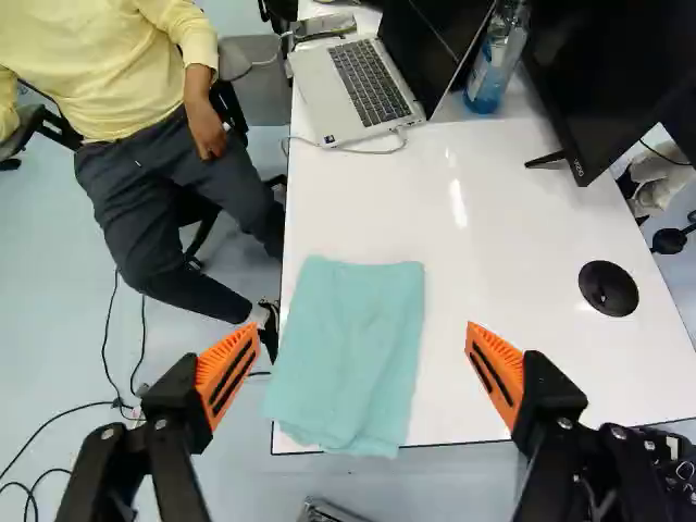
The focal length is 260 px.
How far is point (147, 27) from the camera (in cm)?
67.3
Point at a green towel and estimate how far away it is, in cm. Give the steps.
Pixel: (339, 394)
Endpoints: (331, 451), (357, 265)
Apparent span = sqrt((357 - 331)^2 + (451 - 265)^2) = 188 px
Actual span ≈ 24.5 cm
Depth = focal length * actual span / apparent span = 260 * 24.5 / 188 = 33.9 cm
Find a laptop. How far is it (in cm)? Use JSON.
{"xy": [365, 87], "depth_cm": 55.6}
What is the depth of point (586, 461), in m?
0.100
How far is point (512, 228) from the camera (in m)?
0.432
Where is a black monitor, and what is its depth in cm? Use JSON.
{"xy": [610, 64], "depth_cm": 33.9}
